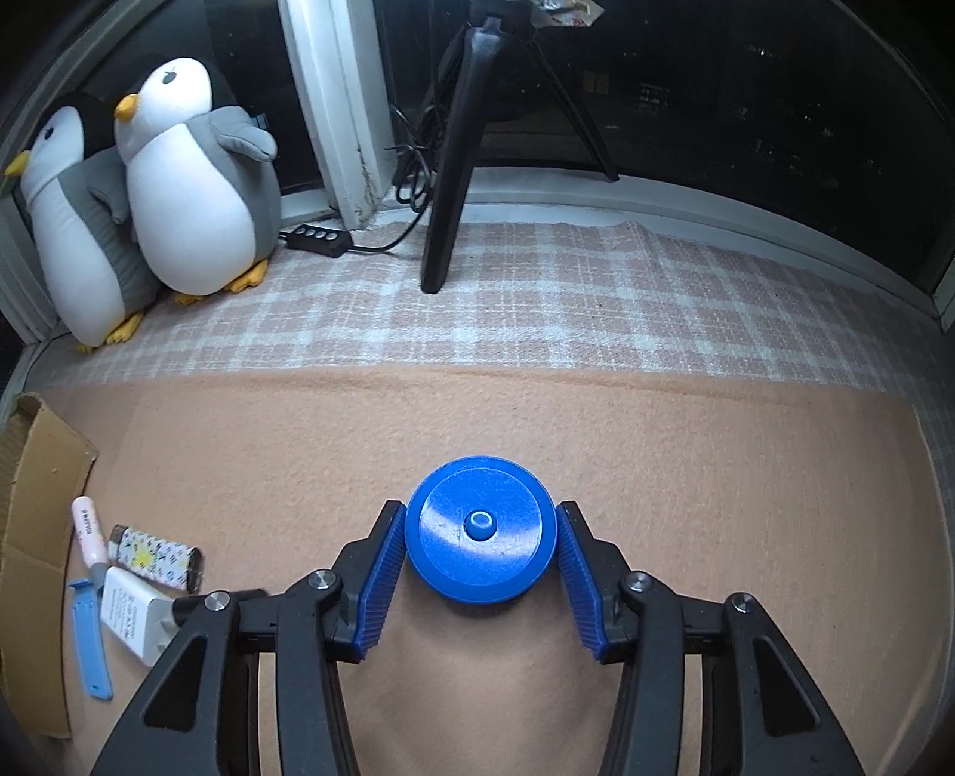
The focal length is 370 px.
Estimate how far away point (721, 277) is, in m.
0.215
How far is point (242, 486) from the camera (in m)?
0.147
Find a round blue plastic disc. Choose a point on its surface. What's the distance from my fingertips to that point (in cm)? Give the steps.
Where the fingertips would meet: at (482, 516), depth ~ 12.9 cm
Round blue plastic disc: at (482, 521), depth ~ 10.7 cm
Ahead = object depth - fingertip depth = 10.7 - 12.9 = -2.2 cm
Right of the fingertips ~ 0.0 cm
Down from the fingertips ~ -0.5 cm
Total distance = sqrt(ahead**2 + right**2 + down**2) = sqrt((-2.2)**2 + 0.0**2 + (-0.5)**2) = 2.3 cm
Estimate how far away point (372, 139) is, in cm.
21.4
